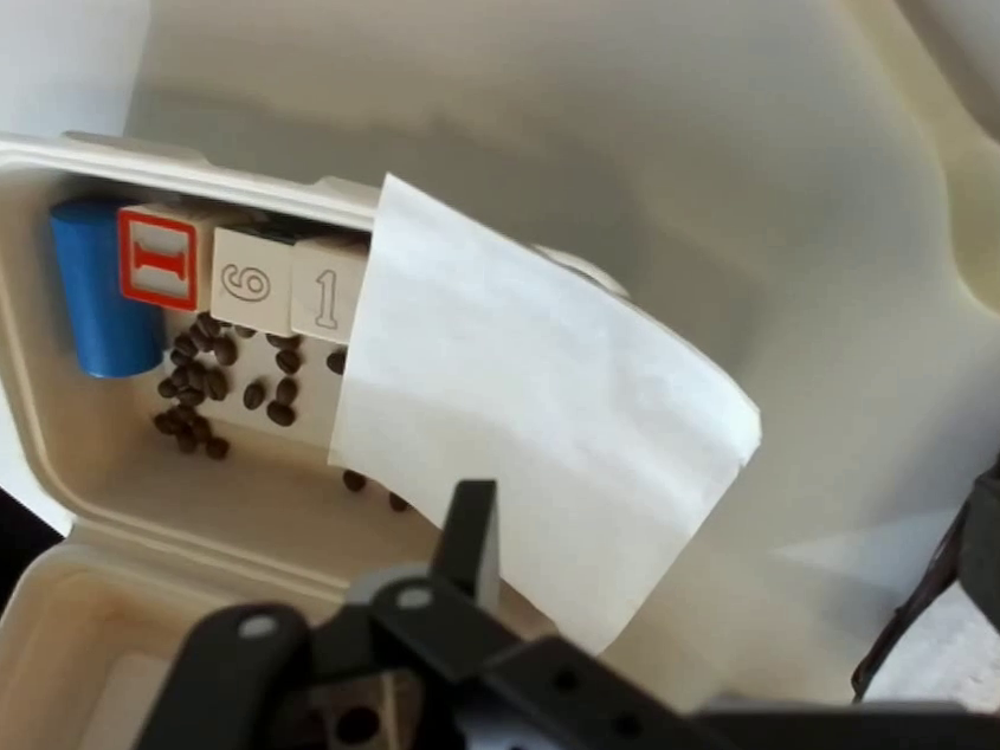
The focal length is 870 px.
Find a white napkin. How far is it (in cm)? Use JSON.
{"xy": [524, 386], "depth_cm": 26.2}
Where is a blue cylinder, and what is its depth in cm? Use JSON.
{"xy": [118, 323], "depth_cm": 32.1}
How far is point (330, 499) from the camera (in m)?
0.356
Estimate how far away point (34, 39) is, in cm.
30.2
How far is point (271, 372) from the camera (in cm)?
33.8
